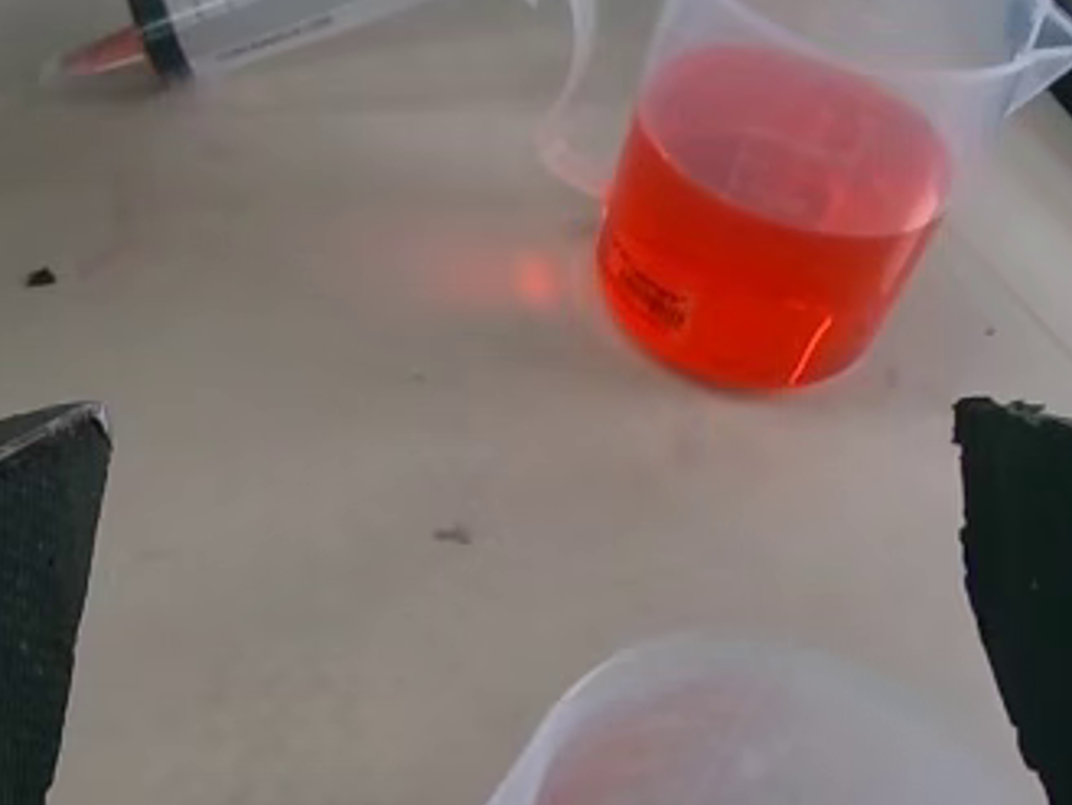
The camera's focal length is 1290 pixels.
<question>If this photo were cut into a left photo and a right photo, which one, left or right, would the red liquid mostly be missing from?
A: left
B: right</question>
<answer>A</answer>
<question>Of the two upright gridlines in a rule-of-thirds overlay, which one, left or right, is more distant from the red liquid?
A: right
B: left</question>
<answer>B</answer>
